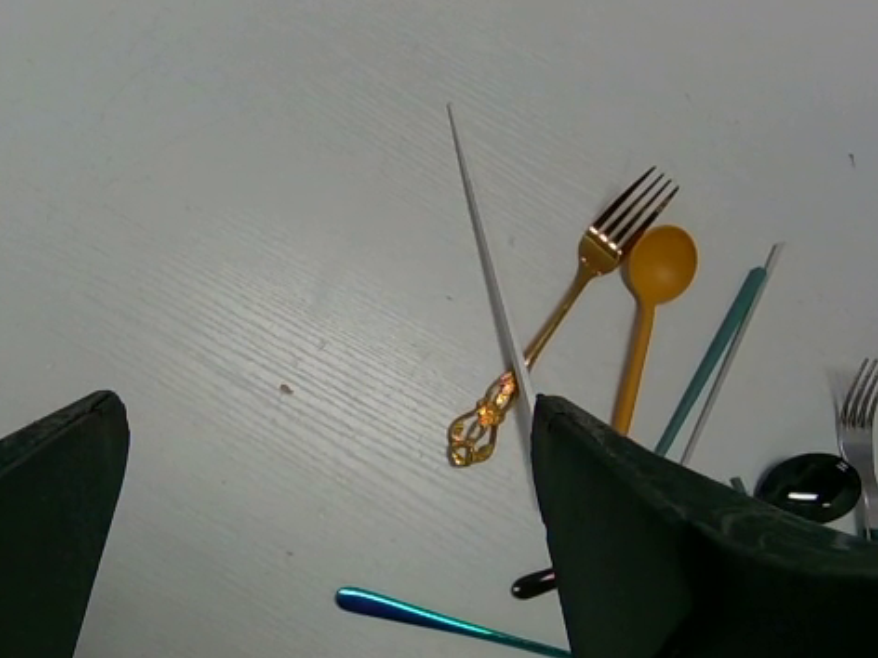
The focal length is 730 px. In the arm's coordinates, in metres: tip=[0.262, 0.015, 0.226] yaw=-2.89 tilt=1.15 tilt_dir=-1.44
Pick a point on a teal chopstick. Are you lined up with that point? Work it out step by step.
Teal chopstick: pixel (758, 277)
Spot straight below the gripper: (228, 468)
Error right in the picture ≈ 0.312 m
Error up in the picture ≈ 0.118 m
Picture right, in the arm's axes = (cos(yaw), sin(yaw)) = (cos(-2.89), sin(-2.89)) = (-0.969, -0.249)
Picture up, in the arm's axes = (-sin(yaw), cos(yaw)) = (0.249, -0.969)
Move = error right × picture right + error up × picture up = 0.312 × (-0.969, -0.249) + 0.118 × (0.249, -0.969) = (-0.273, -0.192) m
New position = tip + move = (0.262, 0.015) + (-0.273, -0.192) = (-0.011, -0.177) m
Distance to move = √((-0.273)² + (-0.192)²) = 0.334 m
Lined up (within 0.02 m)? 0.334 ≥ 0.02, so no
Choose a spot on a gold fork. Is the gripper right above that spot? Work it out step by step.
Gold fork: pixel (633, 212)
Spot straight below the gripper: (228, 468)
Error right in the picture ≈ 0.228 m
Error up in the picture ≈ 0.151 m
Picture right, in the arm's axes = (cos(yaw), sin(yaw)) = (cos(-2.89), sin(-2.89)) = (-0.969, -0.249)
Picture up, in the arm's axes = (-sin(yaw), cos(yaw)) = (0.249, -0.969)
Move = error right × picture right + error up × picture up = 0.228 × (-0.969, -0.249) + 0.151 × (0.249, -0.969) = (-0.183, -0.203) m
New position = tip + move = (0.262, 0.015) + (-0.183, -0.203) = (0.079, -0.188) m
Distance to move = √((-0.183)² + (-0.203)²) = 0.273 m
Lined up (within 0.02 m)? 0.273 ≥ 0.02, so no
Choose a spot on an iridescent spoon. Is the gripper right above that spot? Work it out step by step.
Iridescent spoon: pixel (356, 599)
Spot straight below the gripper: (228, 468)
Error right in the picture ≈ 0.064 m
Error up in the picture ≈ -0.062 m
Picture right, in the arm's axes = (cos(yaw), sin(yaw)) = (cos(-2.89), sin(-2.89)) = (-0.969, -0.249)
Picture up, in the arm's axes = (-sin(yaw), cos(yaw)) = (0.249, -0.969)
Move = error right × picture right + error up × picture up = 0.064 × (-0.969, -0.249) + (-0.062) × (0.249, -0.969) = (-0.077, 0.044) m
New position = tip + move = (0.262, 0.015) + (-0.077, 0.044) = (0.185, 0.059) m
Distance to move = √((-0.077)² + 0.044²) = 0.089 m
Lined up (within 0.02 m)? 0.089 ≥ 0.02, so no
